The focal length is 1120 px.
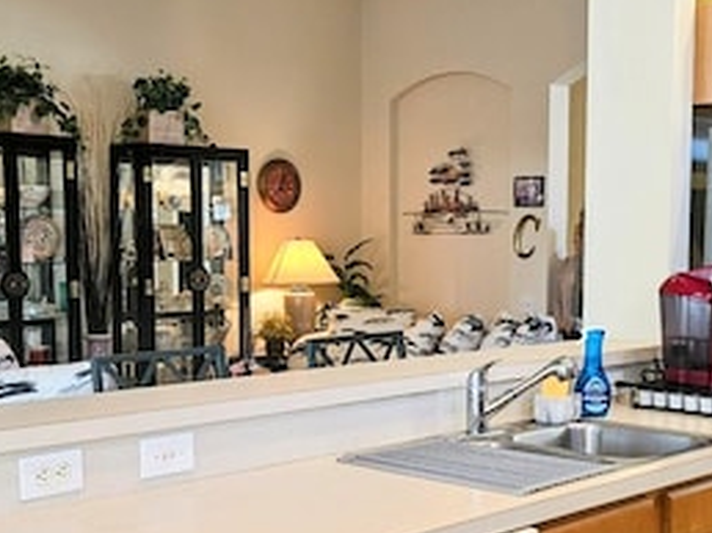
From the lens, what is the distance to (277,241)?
7952 mm

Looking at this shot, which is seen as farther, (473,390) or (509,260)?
(509,260)

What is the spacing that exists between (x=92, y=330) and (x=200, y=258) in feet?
2.65

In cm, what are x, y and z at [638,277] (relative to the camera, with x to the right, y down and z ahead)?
(92, 4, 358)

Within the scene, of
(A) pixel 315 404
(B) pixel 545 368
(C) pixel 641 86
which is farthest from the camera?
(C) pixel 641 86

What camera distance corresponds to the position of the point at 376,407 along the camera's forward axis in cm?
251

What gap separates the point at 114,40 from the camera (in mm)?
7077

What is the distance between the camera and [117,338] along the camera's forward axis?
6887 millimetres

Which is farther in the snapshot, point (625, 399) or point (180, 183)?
point (180, 183)

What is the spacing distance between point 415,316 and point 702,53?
171 inches

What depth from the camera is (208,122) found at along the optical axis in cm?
757

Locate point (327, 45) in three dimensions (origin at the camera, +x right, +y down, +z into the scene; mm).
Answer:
(-199, -1596, 8238)

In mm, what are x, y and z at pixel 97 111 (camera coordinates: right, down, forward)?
(-1571, -940, 7025)

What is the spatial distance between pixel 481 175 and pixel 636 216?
408cm

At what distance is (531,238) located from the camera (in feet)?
23.8

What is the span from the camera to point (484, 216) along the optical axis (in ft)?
24.9

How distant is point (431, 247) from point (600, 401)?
5.13 meters

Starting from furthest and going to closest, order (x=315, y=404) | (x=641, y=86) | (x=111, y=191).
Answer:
1. (x=111, y=191)
2. (x=641, y=86)
3. (x=315, y=404)

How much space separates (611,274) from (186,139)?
159 inches

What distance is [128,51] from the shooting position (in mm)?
7144

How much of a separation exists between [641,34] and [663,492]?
5.71 ft

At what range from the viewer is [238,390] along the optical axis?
232cm

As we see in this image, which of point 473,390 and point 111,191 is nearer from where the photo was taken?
point 473,390
